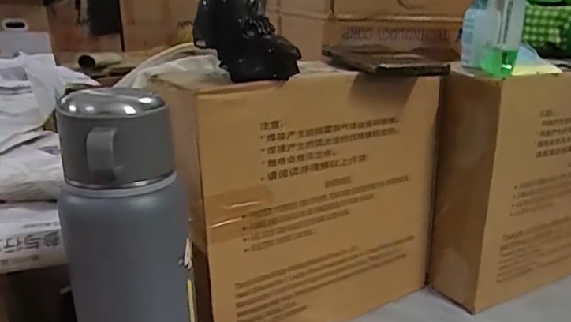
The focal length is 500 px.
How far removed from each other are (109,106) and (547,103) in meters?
0.43

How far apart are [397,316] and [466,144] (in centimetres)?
21.1

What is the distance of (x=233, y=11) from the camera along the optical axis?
0.46 meters

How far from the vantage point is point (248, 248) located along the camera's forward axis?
0.46 metres

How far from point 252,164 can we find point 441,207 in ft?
0.85

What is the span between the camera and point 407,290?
594 millimetres

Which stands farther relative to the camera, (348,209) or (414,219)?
(414,219)

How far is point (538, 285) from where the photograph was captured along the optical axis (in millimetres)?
596

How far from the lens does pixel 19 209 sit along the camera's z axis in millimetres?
444

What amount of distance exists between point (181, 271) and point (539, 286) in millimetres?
453

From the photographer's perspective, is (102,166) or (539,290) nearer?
(102,166)

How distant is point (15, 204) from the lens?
0.46 meters

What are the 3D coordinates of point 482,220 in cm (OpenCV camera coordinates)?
(21.8, 6.6, 52.9)

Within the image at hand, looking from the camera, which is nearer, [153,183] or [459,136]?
[153,183]

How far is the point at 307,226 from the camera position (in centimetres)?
49.1

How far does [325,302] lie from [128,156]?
0.29 metres

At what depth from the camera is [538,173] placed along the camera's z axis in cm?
53.8

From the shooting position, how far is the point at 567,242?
1.998ft

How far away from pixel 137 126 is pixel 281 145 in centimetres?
15.3

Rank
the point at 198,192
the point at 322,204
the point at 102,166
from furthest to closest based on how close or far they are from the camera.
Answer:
the point at 322,204 → the point at 198,192 → the point at 102,166

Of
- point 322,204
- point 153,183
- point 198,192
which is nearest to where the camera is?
point 153,183

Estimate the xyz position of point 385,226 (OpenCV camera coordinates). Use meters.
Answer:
(0.112, 0.073, 0.547)

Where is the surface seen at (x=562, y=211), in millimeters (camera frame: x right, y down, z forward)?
(345, 63, 583)
